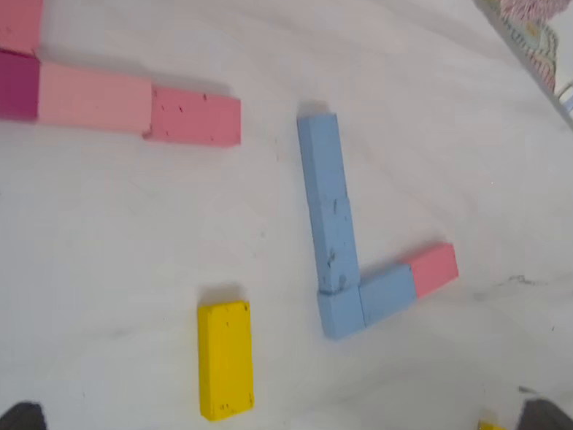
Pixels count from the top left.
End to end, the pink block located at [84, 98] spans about 57 mm.
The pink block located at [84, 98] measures 29 mm across.
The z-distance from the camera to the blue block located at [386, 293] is 377 mm.
